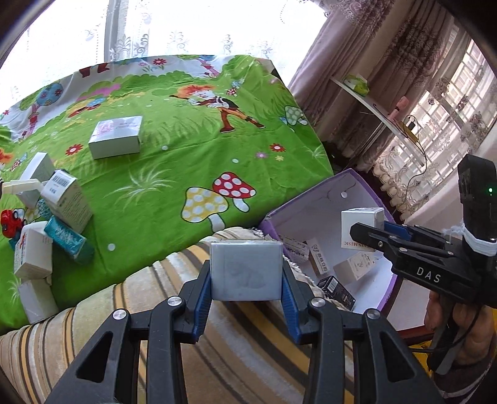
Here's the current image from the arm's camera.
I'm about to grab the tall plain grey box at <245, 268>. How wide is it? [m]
0.040 m, roughly.
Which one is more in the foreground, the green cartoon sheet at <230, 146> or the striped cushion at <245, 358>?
The striped cushion is the nearer one.
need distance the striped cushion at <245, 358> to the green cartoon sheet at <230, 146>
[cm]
The distance is about 31.4 cm.
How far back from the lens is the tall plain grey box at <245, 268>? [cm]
I'd say 10.2 cm.
